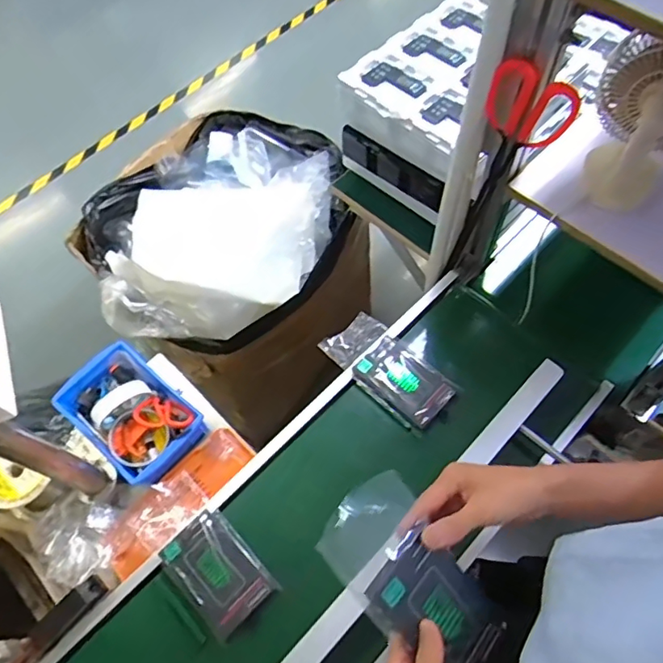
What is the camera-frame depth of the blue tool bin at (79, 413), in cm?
83.0
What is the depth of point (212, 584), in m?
0.663
